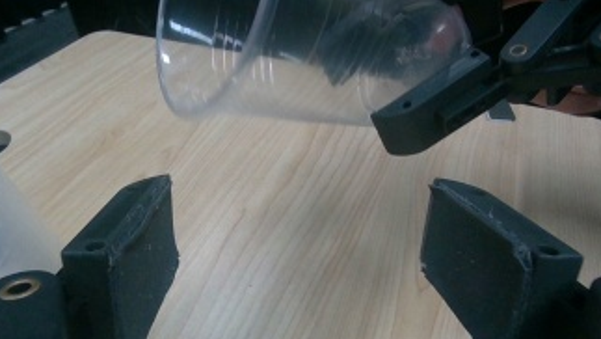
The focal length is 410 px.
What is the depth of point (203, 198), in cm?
30.7
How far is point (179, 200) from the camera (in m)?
0.307
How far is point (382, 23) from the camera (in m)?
0.114
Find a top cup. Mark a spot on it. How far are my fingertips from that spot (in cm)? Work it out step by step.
Where the fingertips would meet: at (296, 219), depth ≈ 11.4 cm
Top cup: at (293, 43), depth ≈ 9.6 cm
Forward = object depth - fingertip depth = 9.6 - 11.4 = -1.8 cm
Right of the fingertips ≈ -0.2 cm
Down from the fingertips ≈ -4.3 cm
Distance = √(forward² + right² + down²) = √((-1.8)² + (-0.2)² + (-4.3)²) = 4.7 cm
